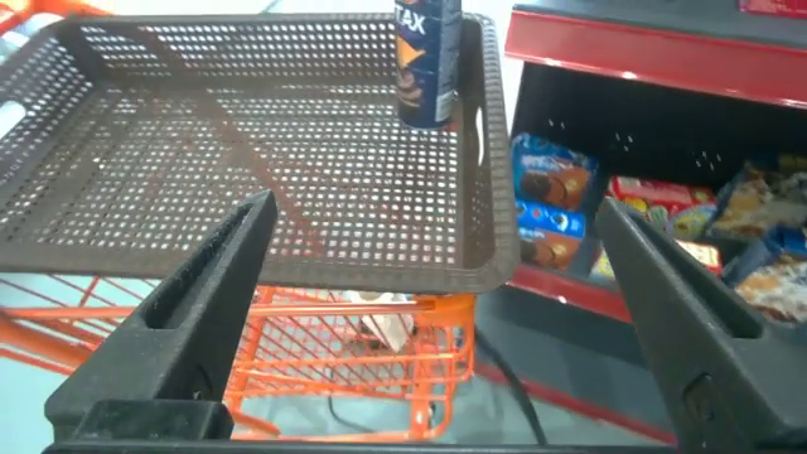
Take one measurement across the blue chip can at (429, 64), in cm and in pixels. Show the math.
True size ≈ 5.6 cm
Endpoints: (397, 64), (457, 64)
Apparent size = 457 − 397 = 60 px
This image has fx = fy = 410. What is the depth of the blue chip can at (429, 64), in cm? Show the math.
Depth = focal length × true size / apparent size = 410 × 5.6 / 60 = 38.3 cm
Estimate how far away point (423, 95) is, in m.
0.406
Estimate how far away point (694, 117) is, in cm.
58.9
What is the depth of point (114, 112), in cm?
49.8
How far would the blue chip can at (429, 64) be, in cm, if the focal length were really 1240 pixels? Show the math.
Depth = focal length × true size / apparent size = 1240 × 5.6 / 60 = 115.7 cm
